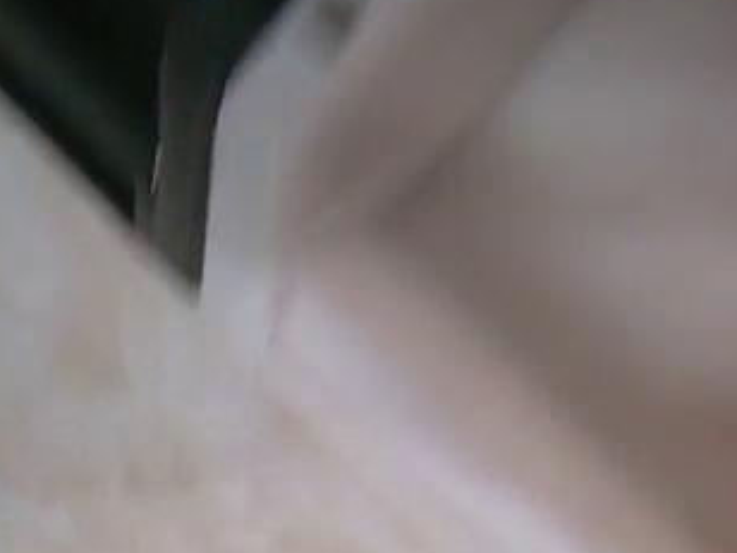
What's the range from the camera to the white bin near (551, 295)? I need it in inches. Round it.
7 inches
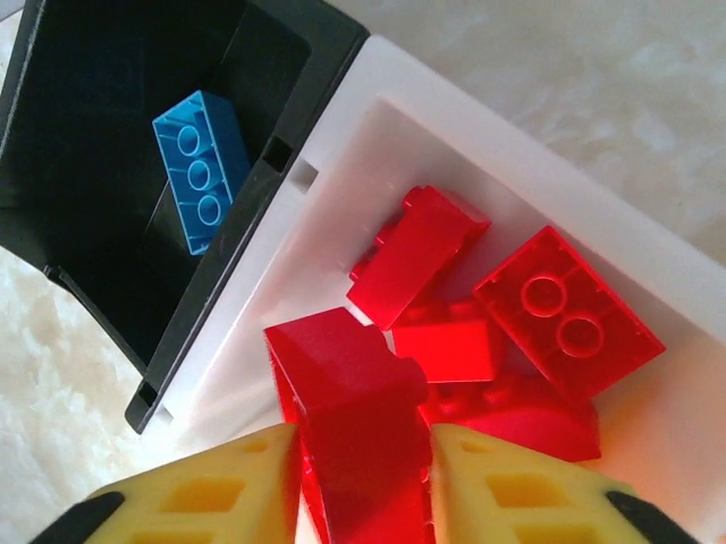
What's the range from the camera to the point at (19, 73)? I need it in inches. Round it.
6 inches
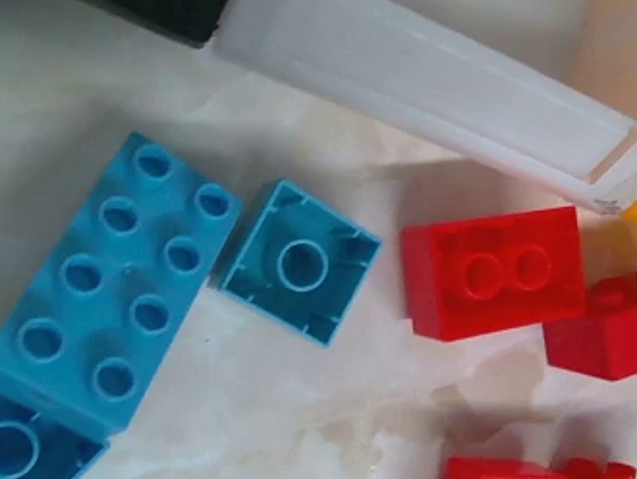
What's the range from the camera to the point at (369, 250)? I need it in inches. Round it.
8 inches
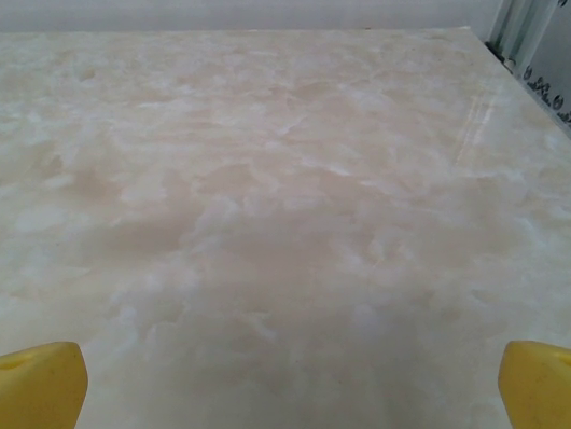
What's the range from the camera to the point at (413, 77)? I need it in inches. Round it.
14 inches
